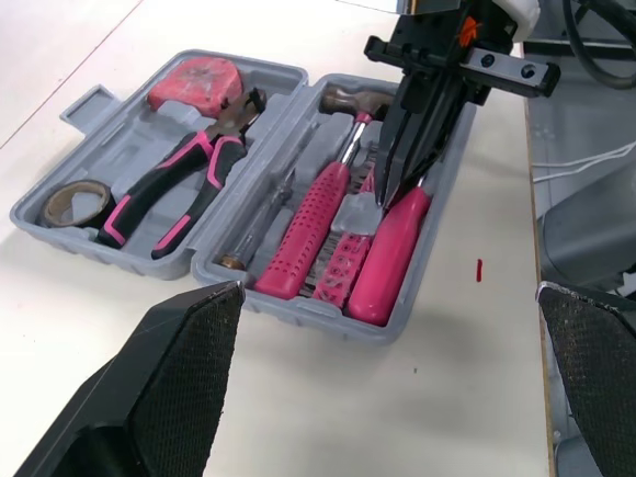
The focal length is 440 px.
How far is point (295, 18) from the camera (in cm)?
41.9
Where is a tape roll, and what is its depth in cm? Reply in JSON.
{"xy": [69, 203], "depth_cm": 27.0}
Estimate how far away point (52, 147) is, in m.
0.314
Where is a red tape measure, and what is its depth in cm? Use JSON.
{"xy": [203, 82], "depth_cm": 32.4}
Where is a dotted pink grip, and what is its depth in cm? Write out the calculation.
Pixel: (317, 215)
Edges: (291, 222), (323, 240)
Size in pixels = sqrt((323 - 291)^2 + (240 - 222)^2) = 37 px
Actual size ≈ 2.2 cm
Distance = focal length * actual size / size in pixels = 440 * 2.2 / 37 = 26.2 cm
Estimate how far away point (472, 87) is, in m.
0.225
